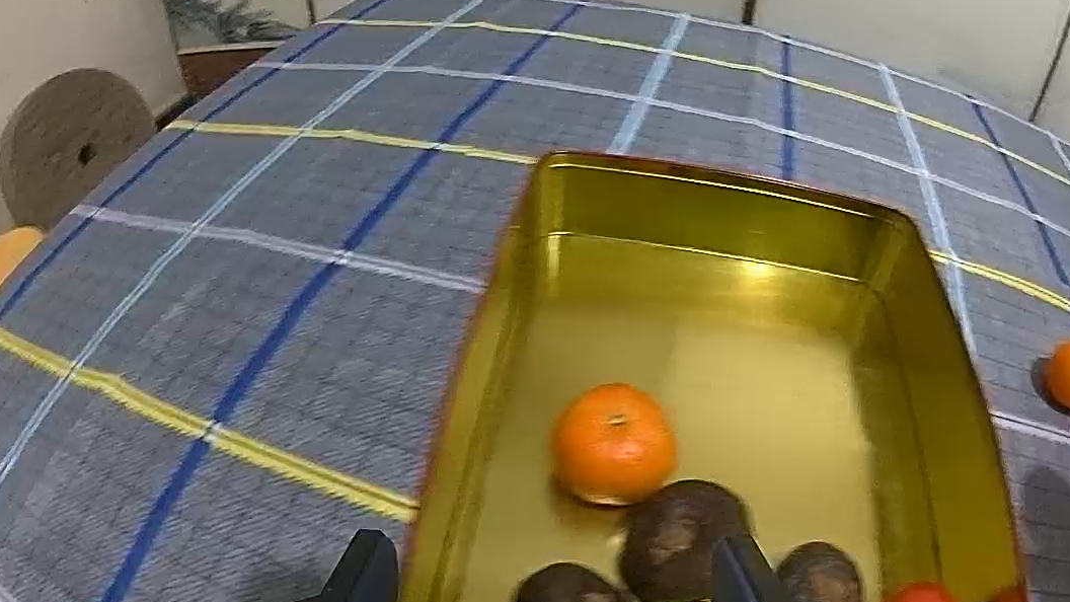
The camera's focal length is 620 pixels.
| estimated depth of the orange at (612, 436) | 18.9 centimetres. |
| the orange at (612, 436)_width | 3.9 centimetres. |
